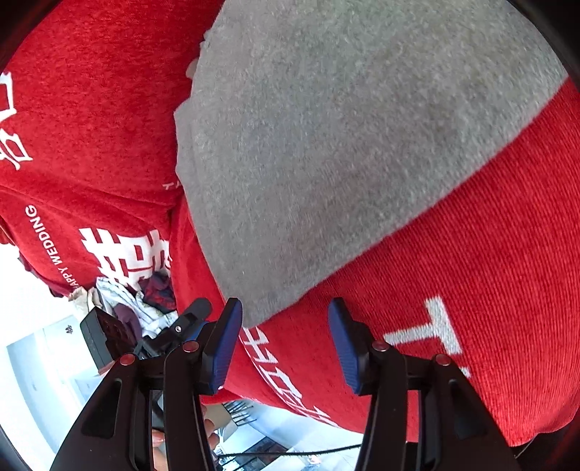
Query: Do you think the surface at <343, 276> or the surface at <320, 358> is closer to the camera?
Result: the surface at <343, 276>
Query: Which one is more in the foreground, the folded grey fleece garment located at <344, 152> or the surface at <174, 197>? Not visible? Then just say "n/a".
Result: the folded grey fleece garment located at <344, 152>
